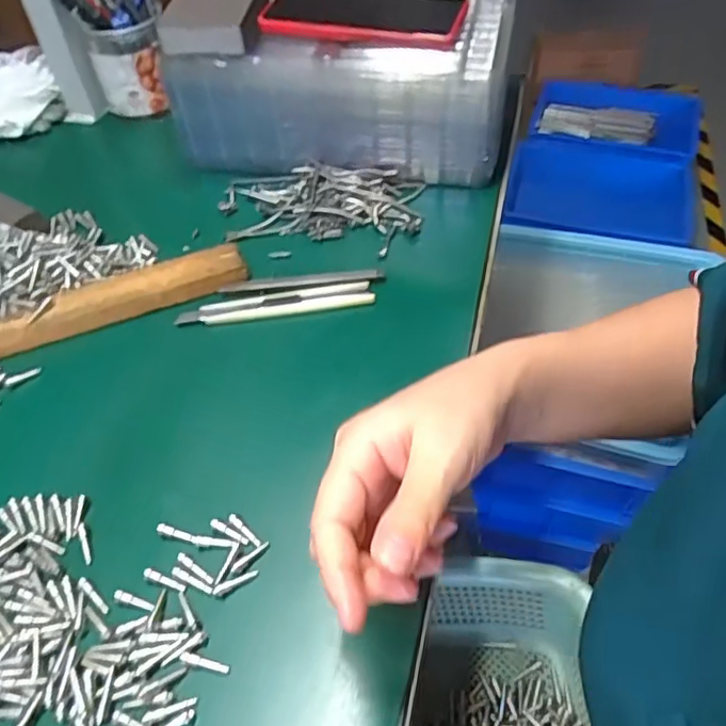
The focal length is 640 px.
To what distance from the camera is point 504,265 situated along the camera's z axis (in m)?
0.878

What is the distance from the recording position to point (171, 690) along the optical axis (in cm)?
30.1

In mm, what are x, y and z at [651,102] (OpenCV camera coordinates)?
(740, -666, 1664)

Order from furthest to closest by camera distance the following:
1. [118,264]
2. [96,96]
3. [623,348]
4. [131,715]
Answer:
[96,96] → [118,264] → [623,348] → [131,715]

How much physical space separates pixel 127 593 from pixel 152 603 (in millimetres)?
16

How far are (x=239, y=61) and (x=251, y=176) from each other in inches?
4.04

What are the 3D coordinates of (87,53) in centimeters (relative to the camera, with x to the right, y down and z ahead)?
(-25.7, -28.8, 60.7)

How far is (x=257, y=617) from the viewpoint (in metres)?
0.323

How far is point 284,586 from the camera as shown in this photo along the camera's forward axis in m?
0.333

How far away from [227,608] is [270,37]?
0.432m

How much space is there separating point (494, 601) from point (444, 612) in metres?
0.038

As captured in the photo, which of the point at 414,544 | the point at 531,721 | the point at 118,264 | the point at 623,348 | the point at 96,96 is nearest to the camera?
the point at 414,544

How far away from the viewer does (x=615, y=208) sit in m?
1.452

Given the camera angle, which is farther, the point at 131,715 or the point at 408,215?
the point at 408,215

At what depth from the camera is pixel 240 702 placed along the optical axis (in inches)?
11.78

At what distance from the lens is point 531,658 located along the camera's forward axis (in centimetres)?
45.0

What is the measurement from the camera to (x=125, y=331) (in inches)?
18.16

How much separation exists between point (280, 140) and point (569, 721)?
1.605 feet

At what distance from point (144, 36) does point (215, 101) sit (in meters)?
0.128

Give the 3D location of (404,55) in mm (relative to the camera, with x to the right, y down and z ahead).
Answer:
(32, -238, 505)

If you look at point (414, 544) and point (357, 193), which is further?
point (357, 193)

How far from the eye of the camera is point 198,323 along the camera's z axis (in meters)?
0.464

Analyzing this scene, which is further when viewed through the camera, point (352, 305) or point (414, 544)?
point (352, 305)
